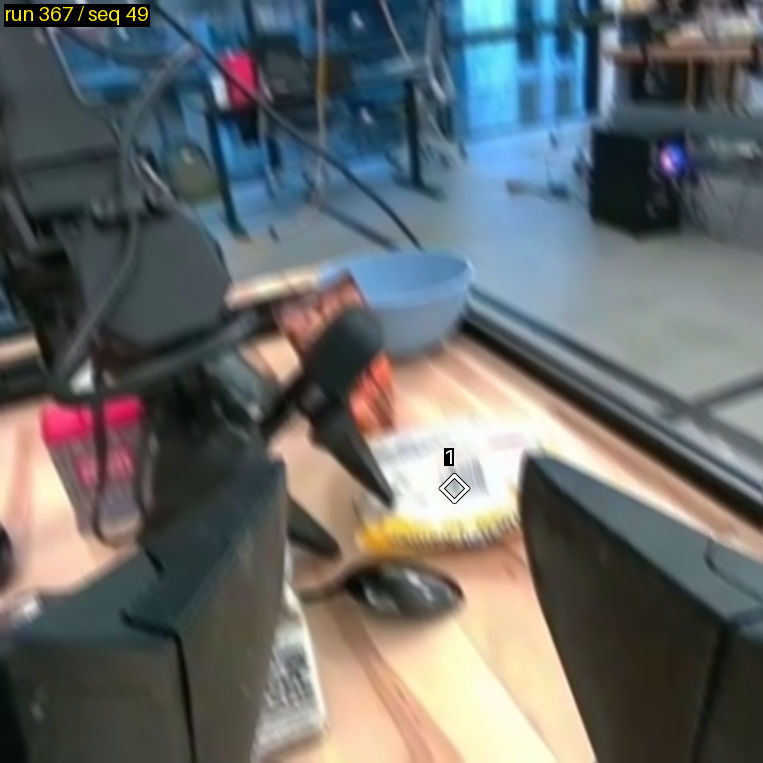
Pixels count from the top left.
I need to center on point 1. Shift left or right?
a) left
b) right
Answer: b
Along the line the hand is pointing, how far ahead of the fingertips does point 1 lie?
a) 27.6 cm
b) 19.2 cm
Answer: a
